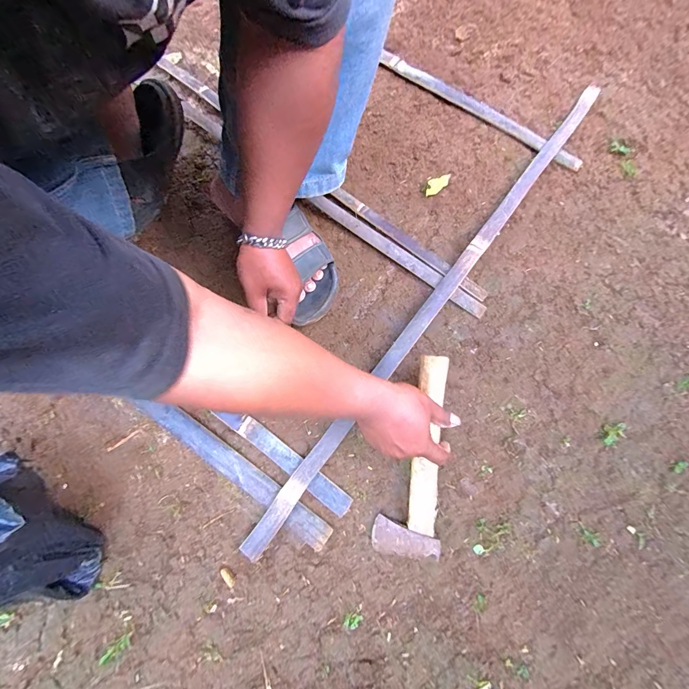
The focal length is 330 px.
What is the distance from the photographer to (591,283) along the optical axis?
572 millimetres

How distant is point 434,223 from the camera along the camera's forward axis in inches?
23.39

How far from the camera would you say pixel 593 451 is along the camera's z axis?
0.51 m

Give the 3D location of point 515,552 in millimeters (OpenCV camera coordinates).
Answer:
(235, 287, 470)

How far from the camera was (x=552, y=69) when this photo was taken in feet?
2.27

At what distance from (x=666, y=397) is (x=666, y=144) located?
499mm

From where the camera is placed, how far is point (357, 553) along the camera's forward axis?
0.47 metres

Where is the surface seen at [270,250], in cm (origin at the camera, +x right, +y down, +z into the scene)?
(-9.3, -11.8, 41.4)

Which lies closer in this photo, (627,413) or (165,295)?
(165,295)

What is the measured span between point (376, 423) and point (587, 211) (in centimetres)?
57.3

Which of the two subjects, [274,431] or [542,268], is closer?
[274,431]

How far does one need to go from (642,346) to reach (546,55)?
0.64 meters

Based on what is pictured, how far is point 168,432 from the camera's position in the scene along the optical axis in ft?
1.62

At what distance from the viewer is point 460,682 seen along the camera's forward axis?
0.44 m

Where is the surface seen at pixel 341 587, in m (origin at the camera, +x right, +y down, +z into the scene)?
(-0.005, 0.328, 0.458)

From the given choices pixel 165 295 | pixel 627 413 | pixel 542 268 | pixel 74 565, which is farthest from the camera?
pixel 542 268

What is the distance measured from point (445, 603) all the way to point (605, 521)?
255 mm

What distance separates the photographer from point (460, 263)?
545 millimetres

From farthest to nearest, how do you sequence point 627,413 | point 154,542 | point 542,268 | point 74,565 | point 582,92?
1. point 582,92
2. point 542,268
3. point 627,413
4. point 154,542
5. point 74,565

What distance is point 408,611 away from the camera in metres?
0.46

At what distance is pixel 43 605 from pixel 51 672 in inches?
2.92

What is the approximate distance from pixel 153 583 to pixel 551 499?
1.837 feet

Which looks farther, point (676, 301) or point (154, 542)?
point (676, 301)
